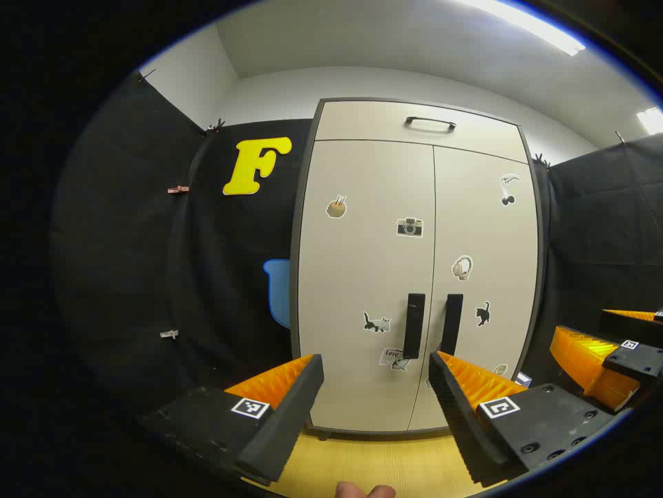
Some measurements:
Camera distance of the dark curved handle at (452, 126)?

38.9 centimetres

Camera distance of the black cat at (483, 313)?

35.6 centimetres

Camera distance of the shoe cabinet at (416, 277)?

39.2 centimetres

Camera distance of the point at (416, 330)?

35.3 centimetres

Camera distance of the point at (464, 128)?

38.8 centimetres

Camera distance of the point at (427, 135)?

40.5 centimetres

